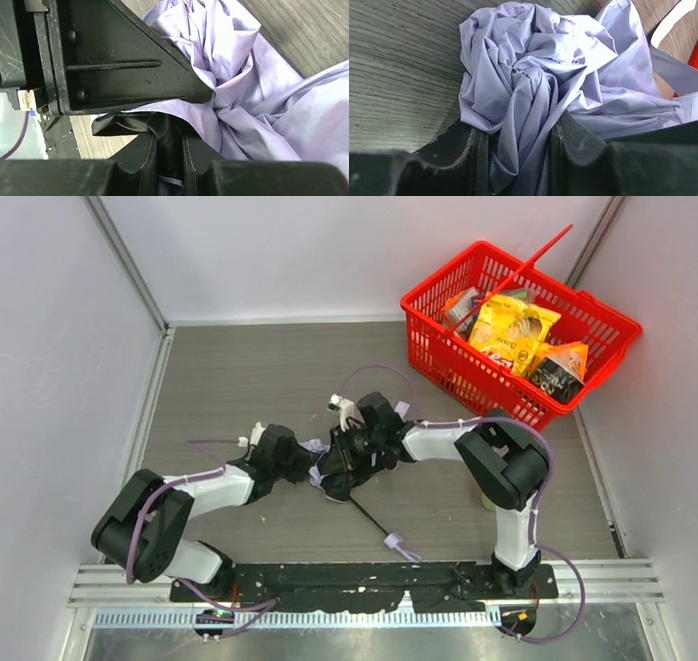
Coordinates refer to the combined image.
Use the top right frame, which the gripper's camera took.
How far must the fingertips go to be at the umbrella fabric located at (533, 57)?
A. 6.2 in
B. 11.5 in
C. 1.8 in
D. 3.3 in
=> C. 1.8 in
